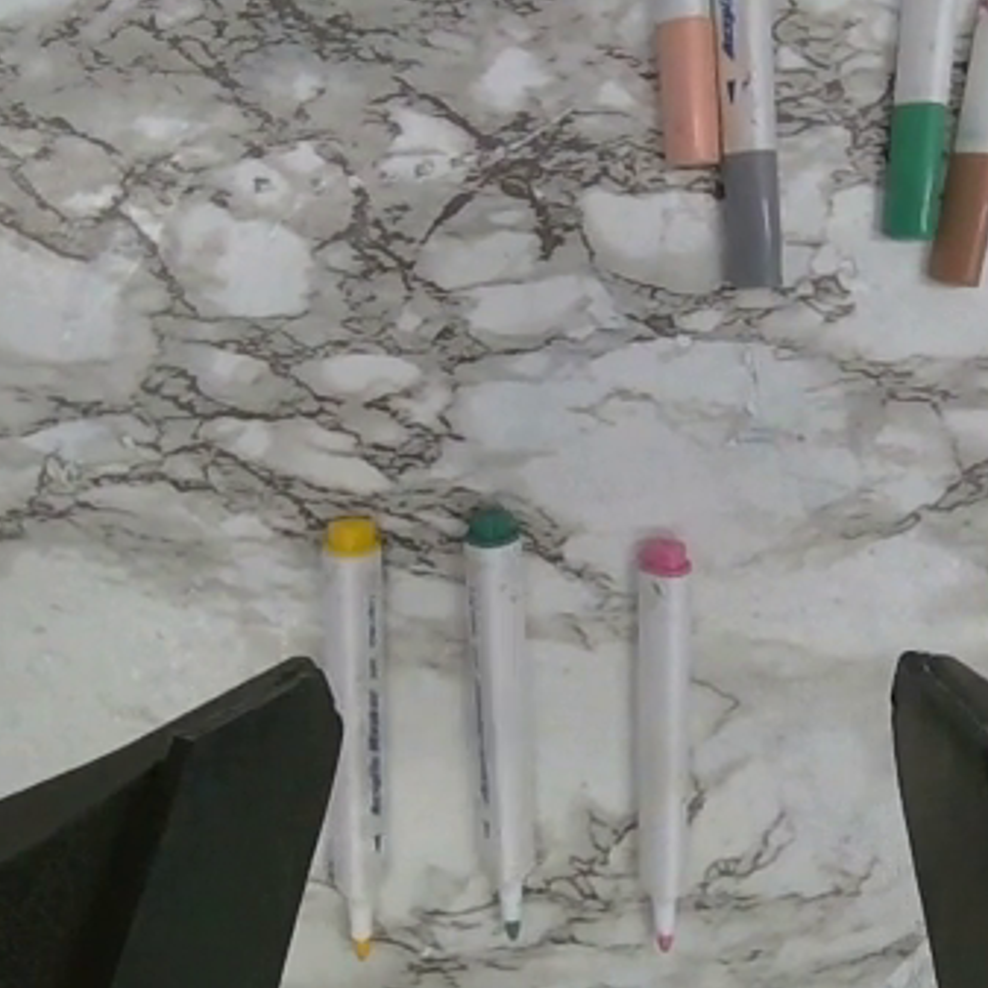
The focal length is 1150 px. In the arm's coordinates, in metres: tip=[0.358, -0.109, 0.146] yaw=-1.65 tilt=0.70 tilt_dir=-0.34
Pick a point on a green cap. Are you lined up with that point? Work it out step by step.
Green cap: at (922, 124)
Going straight down, the gripper lands at: (518, 506)
Offset right in the image ≈ 0.093 m
Offset up in the image ≈ 0.087 m
Image right, in the arm's axes = (cos(yaw), sin(yaw)) = (cos(-1.65), sin(-1.65)) = (-0.079, -0.997)
Image up, in the arm's axes = (-sin(yaw), cos(yaw)) = (0.997, -0.079)
Move = offset right * image right + offset up * image up = 0.093 * (-0.079, -0.997) + 0.087 * (0.997, -0.079) = (0.079, -0.100) m
New position = tip + move = (0.358, -0.109) + (0.079, -0.100) = (0.437, -0.209) m
Distance to move = sqrt(0.079^2 + (-0.100)^2) = 0.127 m
Lined up (within 0.02 m)? 0.127 >= 0.02, so no
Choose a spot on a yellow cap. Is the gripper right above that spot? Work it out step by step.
Yellow cap: at (353, 535)
Going straight down, the gripper lands at: (518, 506)
Offset right in the image ≈ -0.038 m
Offset up in the image ≈ -0.004 m
Image right, in the arm's axes = (cos(yaw), sin(yaw)) = (cos(-1.65), sin(-1.65)) = (-0.079, -0.997)
Image up, in the arm's axes = (-sin(yaw), cos(yaw)) = (0.997, -0.079)
Move = offset right * image right + offset up * image up = -0.038 * (-0.079, -0.997) + (-0.004) * (0.997, -0.079) = (-0.001, 0.038) m
New position = tip + move = (0.358, -0.109) + (-0.001, 0.038) = (0.357, -0.071) m
Distance to move = sqrt((-0.001)^2 + 0.038^2) = 0.038 m
Lined up (within 0.02 m)? 0.038 >= 0.02, so no
